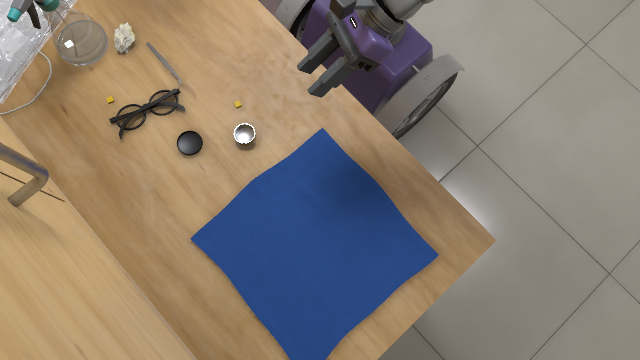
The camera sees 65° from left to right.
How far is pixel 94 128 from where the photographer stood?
0.96m

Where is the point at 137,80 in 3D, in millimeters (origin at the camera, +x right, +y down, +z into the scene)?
(-361, -197, 984)

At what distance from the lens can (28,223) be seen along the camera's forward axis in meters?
0.38

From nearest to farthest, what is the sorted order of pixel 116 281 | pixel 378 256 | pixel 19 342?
pixel 19 342, pixel 116 281, pixel 378 256

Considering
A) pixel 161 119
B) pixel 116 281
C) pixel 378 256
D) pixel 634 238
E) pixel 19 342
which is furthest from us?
pixel 634 238

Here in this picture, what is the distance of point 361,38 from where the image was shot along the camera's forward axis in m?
0.67

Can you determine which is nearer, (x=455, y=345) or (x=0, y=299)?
(x=0, y=299)

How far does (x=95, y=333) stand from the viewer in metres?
0.33

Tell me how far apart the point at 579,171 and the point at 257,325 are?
1374 mm

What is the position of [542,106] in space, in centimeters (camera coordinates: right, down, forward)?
(80.7, -26.7, 180.7)

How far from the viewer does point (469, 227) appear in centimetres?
92.4

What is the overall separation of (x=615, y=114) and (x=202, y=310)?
164.8cm

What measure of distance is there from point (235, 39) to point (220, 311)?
535 millimetres

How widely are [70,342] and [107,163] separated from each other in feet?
2.33

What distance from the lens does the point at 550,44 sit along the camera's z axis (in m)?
1.87

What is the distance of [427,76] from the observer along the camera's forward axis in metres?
1.43

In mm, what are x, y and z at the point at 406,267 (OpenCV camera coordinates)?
(156, 158, 899)

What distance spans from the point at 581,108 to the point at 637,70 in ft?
0.91

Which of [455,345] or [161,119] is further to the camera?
[455,345]

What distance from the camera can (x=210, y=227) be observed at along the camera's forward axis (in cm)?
90.8

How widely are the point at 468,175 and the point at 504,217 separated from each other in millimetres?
186

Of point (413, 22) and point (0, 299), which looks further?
point (413, 22)

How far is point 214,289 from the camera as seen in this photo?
88.5 centimetres
